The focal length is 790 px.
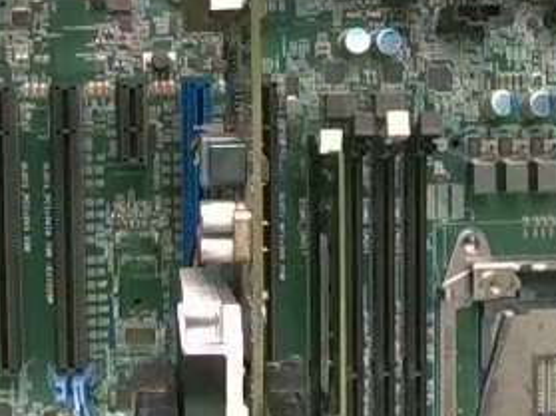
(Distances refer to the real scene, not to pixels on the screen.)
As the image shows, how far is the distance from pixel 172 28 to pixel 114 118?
34 millimetres

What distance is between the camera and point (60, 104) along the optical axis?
0.230 metres

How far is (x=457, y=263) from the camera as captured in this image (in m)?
0.263

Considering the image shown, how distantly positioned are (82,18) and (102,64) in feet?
0.051

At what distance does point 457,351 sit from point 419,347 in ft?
0.045

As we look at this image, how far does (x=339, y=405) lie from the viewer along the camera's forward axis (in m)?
0.259

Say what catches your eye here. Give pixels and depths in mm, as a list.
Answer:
- empty processor socket [555,379]: 272 mm
- gpu [214,357]: 132 mm
- motherboard [72,36]: 236 mm

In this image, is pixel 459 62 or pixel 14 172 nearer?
pixel 14 172

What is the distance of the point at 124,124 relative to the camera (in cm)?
23.2

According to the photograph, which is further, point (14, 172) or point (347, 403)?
point (347, 403)

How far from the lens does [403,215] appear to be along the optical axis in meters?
0.258

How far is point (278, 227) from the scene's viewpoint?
252 millimetres

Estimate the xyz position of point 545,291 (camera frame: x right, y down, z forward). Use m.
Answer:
(0.084, 0.026, 0.268)

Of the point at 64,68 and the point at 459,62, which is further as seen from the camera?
the point at 459,62

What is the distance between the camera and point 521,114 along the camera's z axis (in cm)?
26.1

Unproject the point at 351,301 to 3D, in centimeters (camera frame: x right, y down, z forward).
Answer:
(2.2, 2.9, 25.7)

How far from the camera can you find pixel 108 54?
0.239 meters

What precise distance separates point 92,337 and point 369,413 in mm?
92
